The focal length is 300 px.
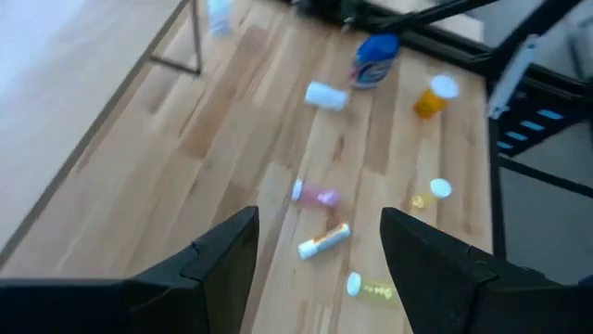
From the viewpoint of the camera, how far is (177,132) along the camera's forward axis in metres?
0.428

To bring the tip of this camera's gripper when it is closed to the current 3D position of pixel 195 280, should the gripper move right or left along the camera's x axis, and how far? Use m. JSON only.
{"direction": "left", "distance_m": 0.030}

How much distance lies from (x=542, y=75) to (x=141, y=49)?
74.6 cm

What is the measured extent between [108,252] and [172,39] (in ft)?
1.145

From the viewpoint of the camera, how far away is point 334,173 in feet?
1.475

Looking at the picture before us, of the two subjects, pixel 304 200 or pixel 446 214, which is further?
pixel 446 214

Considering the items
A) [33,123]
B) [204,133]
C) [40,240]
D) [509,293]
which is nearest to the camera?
[509,293]

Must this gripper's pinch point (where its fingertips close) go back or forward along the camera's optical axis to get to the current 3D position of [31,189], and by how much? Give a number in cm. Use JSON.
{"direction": "forward", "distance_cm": 11.3}

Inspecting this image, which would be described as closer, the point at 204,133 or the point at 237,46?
the point at 204,133

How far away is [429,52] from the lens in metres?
0.604

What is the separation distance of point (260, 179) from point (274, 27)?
0.310 metres

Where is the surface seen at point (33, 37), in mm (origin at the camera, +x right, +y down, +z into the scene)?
(-247, -123, 278)

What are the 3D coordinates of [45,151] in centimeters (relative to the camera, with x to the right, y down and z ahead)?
(-20.1, -1.4, 23.6)

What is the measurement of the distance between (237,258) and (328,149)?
396 mm

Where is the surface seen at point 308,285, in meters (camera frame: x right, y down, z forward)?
(0.012, 0.144, 0.374)

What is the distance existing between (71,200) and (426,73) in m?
0.616

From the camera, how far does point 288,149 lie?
452 mm

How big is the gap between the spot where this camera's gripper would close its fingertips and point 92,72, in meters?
0.281

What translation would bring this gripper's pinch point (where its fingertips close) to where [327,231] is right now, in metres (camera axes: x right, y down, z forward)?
(0.030, 0.065, 0.299)

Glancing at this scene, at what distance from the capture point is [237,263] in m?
0.078

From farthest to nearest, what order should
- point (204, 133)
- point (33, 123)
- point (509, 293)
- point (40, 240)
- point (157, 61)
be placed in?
point (157, 61) > point (204, 133) > point (40, 240) > point (33, 123) > point (509, 293)

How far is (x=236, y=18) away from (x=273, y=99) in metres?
0.192

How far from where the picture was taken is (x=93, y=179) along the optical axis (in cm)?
37.8

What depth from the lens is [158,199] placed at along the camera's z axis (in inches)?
15.09

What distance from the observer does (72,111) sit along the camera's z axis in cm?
25.5

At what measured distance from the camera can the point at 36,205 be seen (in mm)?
221

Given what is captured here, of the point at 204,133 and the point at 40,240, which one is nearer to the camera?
the point at 40,240
